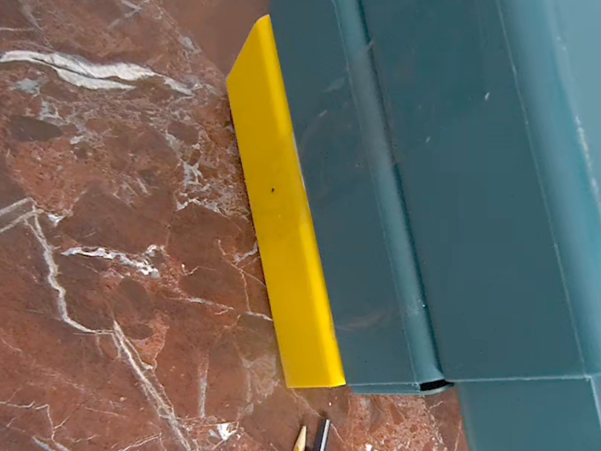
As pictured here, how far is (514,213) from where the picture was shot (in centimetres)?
16.2

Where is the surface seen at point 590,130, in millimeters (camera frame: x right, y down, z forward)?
(87, -25, 157)

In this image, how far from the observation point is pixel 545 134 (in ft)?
0.506

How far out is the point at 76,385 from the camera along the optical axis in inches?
10.71

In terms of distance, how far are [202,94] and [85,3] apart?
0.087m

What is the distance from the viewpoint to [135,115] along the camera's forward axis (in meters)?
0.335

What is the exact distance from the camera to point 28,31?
320mm

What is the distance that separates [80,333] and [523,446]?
0.769 ft

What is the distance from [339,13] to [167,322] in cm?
18.7

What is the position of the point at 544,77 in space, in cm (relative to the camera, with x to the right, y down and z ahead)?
(7.1, -3.9, 15.6)

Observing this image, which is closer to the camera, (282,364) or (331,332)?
(331,332)

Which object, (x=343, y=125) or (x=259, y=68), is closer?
(x=343, y=125)

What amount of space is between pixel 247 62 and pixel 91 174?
0.114 m

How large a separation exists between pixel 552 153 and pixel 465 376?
8.0cm

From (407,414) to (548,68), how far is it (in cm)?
27.3

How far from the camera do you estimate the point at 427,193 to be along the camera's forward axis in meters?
0.197

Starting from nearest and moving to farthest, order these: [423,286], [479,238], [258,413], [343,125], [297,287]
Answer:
[479,238] < [423,286] < [343,125] < [297,287] < [258,413]

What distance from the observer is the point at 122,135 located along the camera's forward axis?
0.327m

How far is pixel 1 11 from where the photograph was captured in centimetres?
31.6

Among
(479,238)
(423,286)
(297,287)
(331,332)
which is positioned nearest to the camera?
(479,238)

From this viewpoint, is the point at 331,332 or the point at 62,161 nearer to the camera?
the point at 331,332

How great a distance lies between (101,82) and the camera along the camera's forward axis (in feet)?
1.086

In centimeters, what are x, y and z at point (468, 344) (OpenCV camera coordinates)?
(6.2, 4.2, 18.1)
